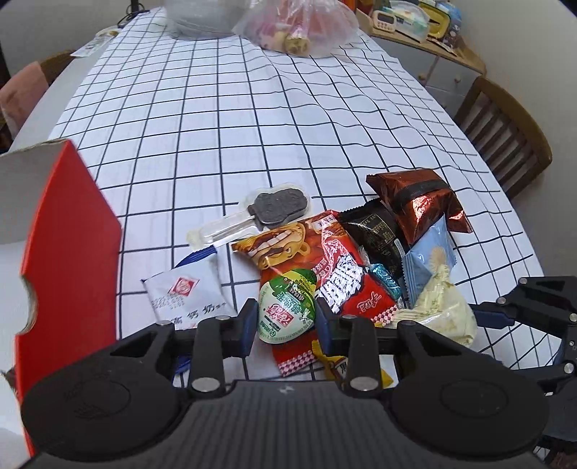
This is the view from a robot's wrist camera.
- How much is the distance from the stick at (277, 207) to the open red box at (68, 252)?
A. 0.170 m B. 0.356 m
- A
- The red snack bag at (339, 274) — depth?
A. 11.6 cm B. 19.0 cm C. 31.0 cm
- B
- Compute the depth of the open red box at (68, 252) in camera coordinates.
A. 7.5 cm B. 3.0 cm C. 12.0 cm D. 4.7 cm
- C
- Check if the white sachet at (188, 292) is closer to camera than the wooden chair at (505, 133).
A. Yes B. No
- A
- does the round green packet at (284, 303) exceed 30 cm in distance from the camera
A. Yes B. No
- B
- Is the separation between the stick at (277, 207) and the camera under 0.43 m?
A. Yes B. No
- A
